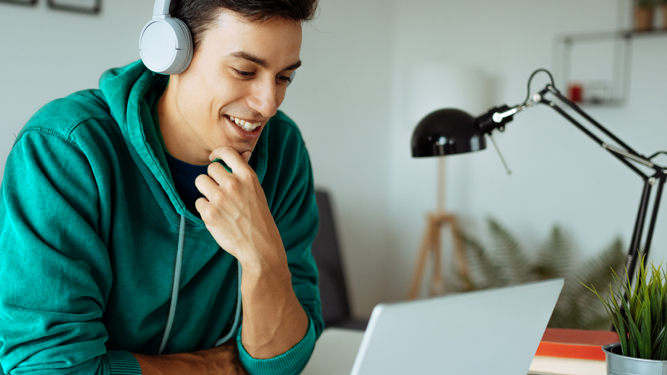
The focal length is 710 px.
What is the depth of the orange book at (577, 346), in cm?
113.8
